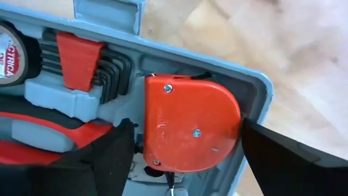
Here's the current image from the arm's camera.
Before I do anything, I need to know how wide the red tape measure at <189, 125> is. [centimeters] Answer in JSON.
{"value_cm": 5.4}

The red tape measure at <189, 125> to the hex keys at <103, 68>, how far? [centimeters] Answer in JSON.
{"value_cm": 6.3}

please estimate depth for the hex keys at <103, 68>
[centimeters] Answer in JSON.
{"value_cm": 10.8}

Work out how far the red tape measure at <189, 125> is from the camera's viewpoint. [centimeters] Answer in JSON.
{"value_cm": 9.8}

